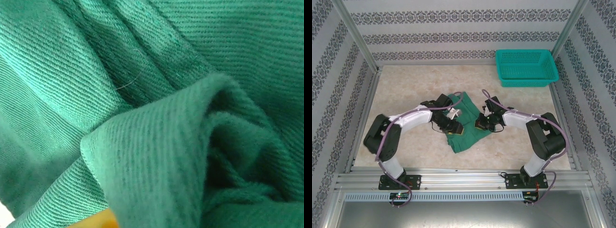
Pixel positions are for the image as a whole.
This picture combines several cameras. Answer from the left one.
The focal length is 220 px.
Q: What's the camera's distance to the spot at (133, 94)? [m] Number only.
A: 0.090
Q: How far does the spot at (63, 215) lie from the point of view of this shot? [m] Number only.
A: 0.096
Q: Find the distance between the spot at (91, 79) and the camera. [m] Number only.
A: 0.086
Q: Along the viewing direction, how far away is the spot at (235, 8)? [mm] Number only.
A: 74
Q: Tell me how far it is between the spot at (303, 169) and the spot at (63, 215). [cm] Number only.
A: 9.8
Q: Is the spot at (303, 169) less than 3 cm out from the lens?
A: no
